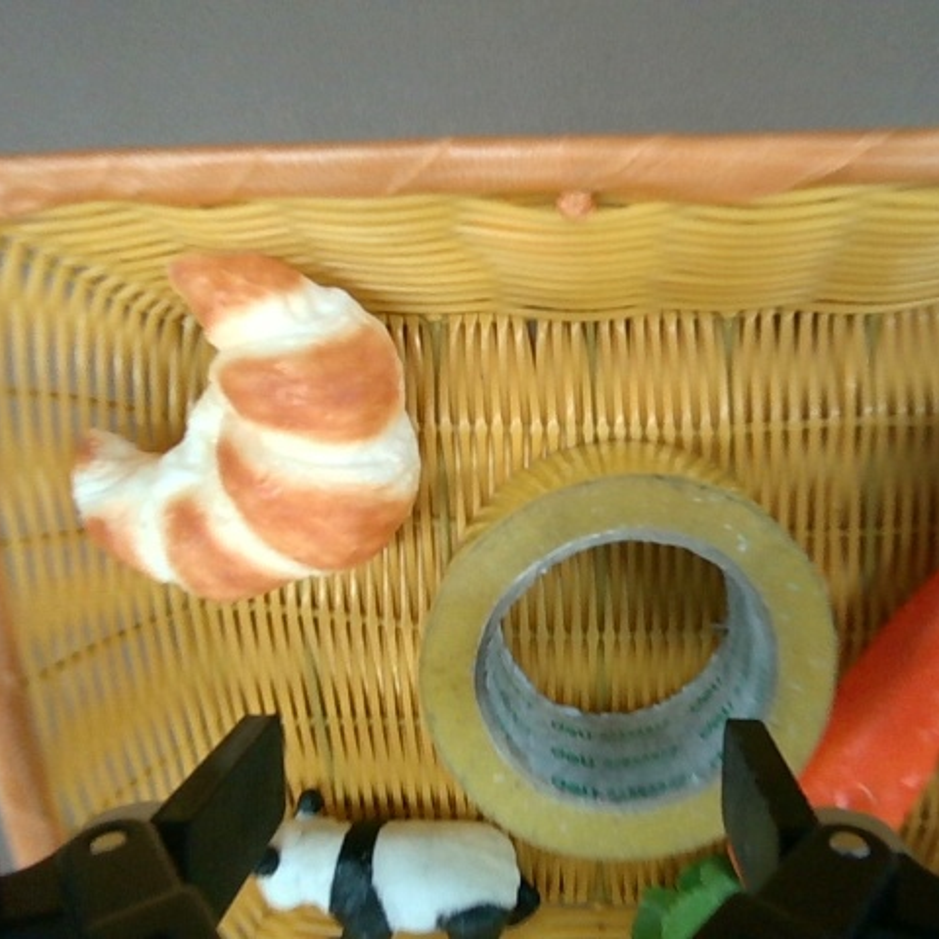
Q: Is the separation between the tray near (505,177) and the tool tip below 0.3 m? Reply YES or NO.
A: YES
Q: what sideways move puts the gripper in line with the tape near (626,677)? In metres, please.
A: It comes to 0.036 m right.
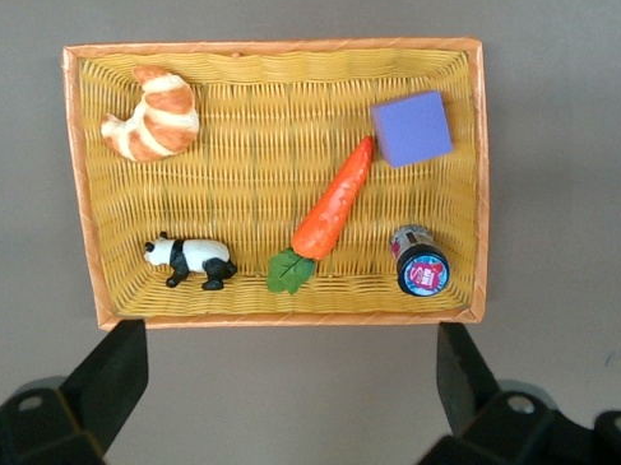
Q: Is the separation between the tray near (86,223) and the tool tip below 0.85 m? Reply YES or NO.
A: YES
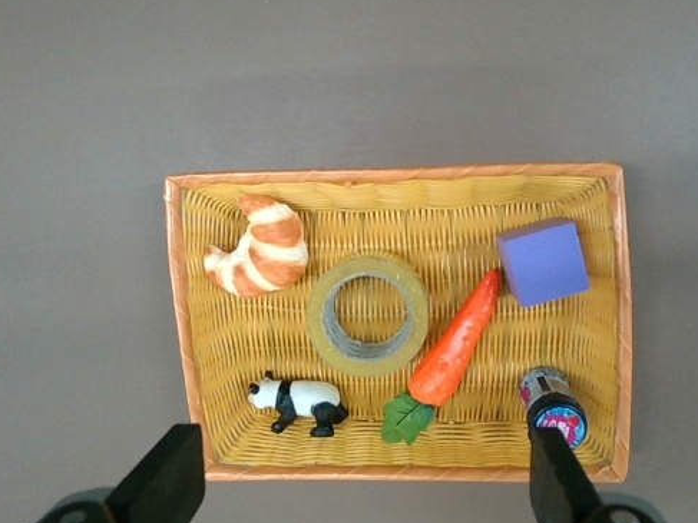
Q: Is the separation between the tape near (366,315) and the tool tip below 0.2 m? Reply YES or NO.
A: NO
